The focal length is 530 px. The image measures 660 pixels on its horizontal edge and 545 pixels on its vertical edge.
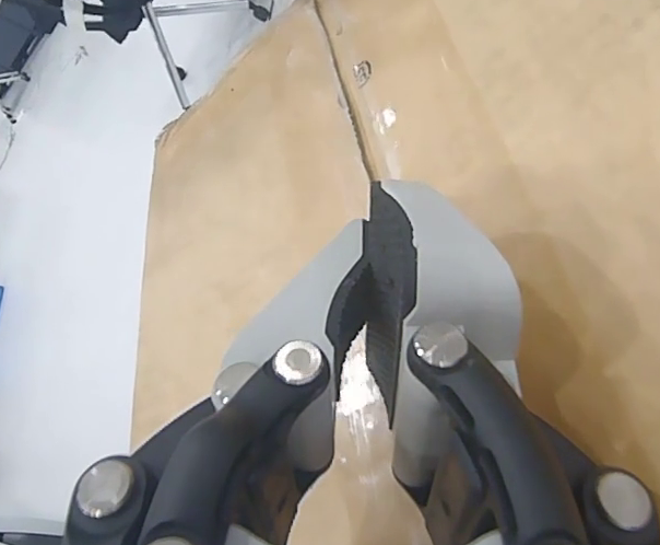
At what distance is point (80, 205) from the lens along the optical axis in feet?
8.654

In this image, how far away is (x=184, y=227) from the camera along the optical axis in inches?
8.83

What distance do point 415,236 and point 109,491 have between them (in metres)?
0.062

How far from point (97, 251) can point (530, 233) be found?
8.069 ft

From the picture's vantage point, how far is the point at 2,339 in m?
2.806

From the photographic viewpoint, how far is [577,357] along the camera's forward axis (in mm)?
102

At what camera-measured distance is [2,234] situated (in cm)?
340.3

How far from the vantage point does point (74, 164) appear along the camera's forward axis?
289.4cm

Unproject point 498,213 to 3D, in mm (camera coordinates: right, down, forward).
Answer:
(38, -13, 120)

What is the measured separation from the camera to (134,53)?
275.4cm

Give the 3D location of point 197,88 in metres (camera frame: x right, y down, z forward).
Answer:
(-0.543, -0.721, 2.069)

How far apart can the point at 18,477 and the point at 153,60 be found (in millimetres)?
1878

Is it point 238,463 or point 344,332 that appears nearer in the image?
point 238,463

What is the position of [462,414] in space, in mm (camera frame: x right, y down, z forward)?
(19, 21, 77)

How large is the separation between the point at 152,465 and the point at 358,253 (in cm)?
5.4

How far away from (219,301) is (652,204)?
135 millimetres

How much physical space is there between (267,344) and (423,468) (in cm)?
3.5

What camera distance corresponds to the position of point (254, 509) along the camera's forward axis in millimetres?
79

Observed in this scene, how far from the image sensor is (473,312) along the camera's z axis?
9.1 cm
